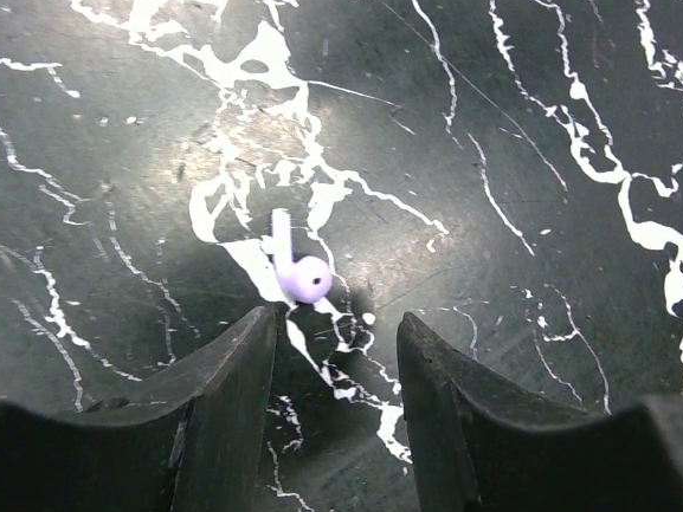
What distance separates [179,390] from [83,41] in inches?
4.64

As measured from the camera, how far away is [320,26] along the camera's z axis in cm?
15.8

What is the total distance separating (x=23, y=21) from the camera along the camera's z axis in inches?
5.37

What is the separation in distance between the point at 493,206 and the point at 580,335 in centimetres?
6.7

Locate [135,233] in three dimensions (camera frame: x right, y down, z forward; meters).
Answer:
(-0.066, -0.007, 0.147)

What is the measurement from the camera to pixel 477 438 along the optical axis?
62 millimetres

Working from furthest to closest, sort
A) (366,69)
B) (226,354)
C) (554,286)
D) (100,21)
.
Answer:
(554,286) > (366,69) > (100,21) > (226,354)

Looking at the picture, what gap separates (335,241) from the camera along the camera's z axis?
163 mm

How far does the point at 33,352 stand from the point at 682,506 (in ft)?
0.536

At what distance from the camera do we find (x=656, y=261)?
7.79 inches

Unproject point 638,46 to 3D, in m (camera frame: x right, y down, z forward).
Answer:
(0.122, -0.086, 0.190)

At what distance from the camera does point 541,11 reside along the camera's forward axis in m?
0.178

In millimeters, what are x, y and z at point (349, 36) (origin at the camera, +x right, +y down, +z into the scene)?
(3, -76, 160)

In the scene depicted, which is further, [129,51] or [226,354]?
[129,51]

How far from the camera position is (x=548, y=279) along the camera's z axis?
0.185 metres

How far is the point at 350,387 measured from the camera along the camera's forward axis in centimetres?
16.8

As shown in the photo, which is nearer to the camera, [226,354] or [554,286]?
[226,354]

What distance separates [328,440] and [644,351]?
14.2 centimetres

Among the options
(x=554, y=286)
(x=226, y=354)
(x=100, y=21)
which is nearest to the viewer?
(x=226, y=354)

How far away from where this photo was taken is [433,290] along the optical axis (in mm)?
174

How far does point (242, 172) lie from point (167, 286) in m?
0.045

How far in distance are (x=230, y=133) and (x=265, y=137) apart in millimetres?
12

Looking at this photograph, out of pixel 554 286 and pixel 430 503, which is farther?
pixel 554 286
